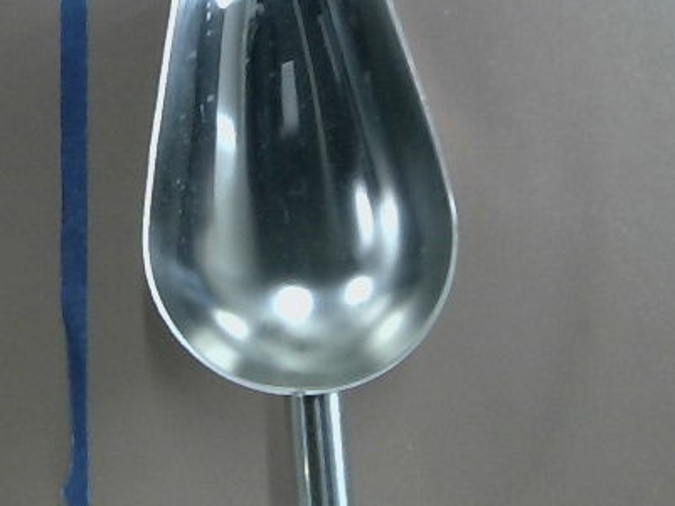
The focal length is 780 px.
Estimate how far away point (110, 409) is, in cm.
28.5
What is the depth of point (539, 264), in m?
0.289
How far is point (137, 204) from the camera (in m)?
0.284
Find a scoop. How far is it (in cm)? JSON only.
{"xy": [302, 205], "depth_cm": 26.7}
